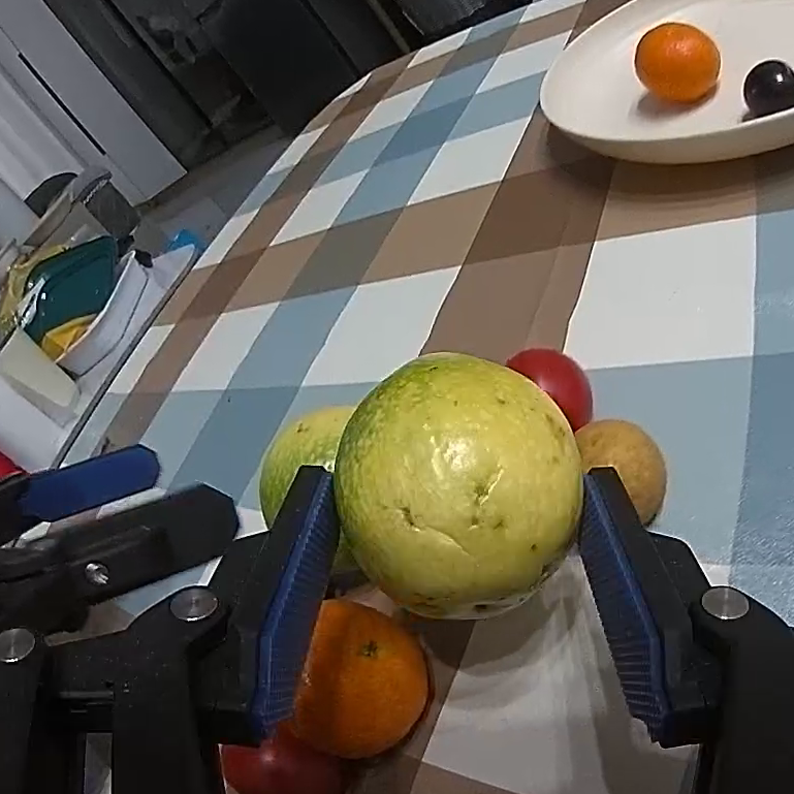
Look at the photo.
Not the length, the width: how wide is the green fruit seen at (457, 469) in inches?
1.7 inches

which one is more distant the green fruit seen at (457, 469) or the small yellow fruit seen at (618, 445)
the small yellow fruit

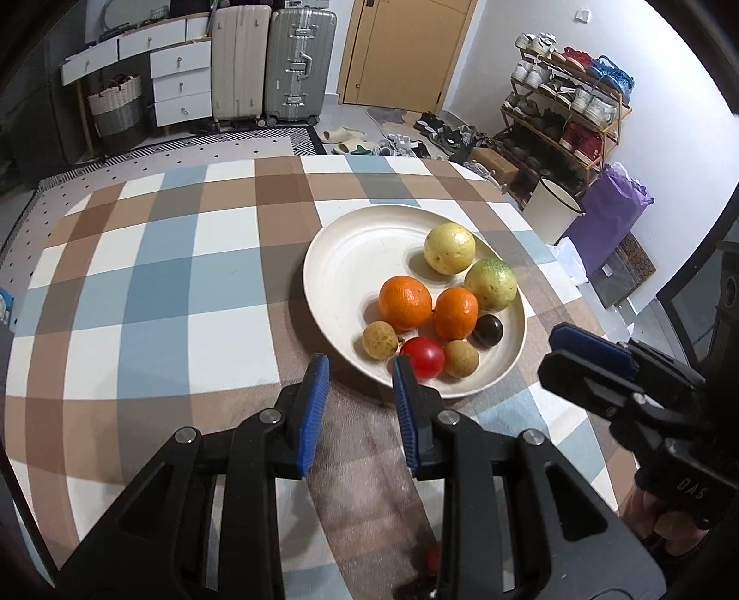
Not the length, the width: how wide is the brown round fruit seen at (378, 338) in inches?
0.9 inches

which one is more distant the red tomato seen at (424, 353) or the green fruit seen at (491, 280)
the green fruit

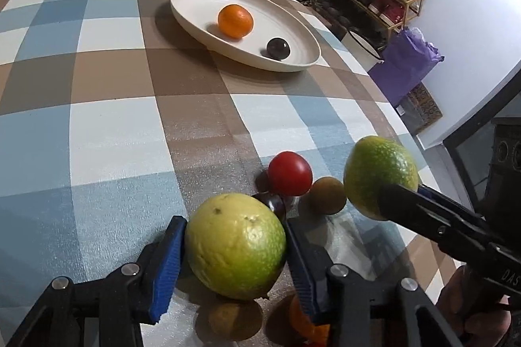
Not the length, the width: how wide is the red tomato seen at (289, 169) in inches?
1.2 inches

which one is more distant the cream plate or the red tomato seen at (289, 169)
the cream plate

